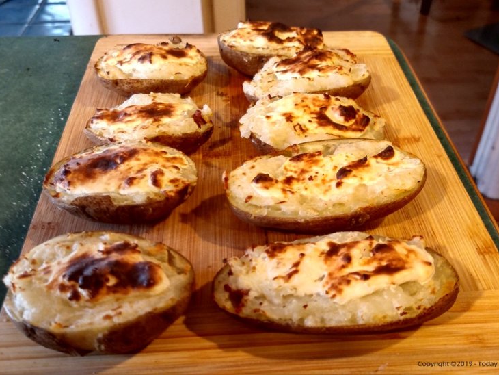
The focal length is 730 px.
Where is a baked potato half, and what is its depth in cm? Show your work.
Pixel: (338, 285)
Opposite edges: (212, 287), (459, 281)
Apparent size = sqrt((459 - 212)**2 + (287 - 281)**2) = 247 px
Physical size ~ 12.1 cm
Depth = focal length * physical size / apparent size = 730 * 12.1 / 247 = 35.8 cm
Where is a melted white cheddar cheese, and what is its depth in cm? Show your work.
Pixel: (331, 267)
Opposite edges: (233, 273), (432, 261)
Apparent size = sqrt((432 - 233)**2 + (273 - 261)**2) = 199 px
Physical size ~ 9.9 cm
Depth = focal length * physical size / apparent size = 730 * 9.9 / 199 = 36.3 cm
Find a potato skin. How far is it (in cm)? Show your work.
Pixel: (366, 328)
Opposite edges: (224, 311), (456, 299)
Apparent size = sqrt((456 - 224)**2 + (311 - 299)**2) = 232 px
Physical size ~ 11.3 cm
Depth = focal length * physical size / apparent size = 730 * 11.3 / 232 = 35.6 cm
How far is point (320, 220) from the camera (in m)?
0.393
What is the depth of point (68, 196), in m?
0.404
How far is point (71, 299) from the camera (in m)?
0.347
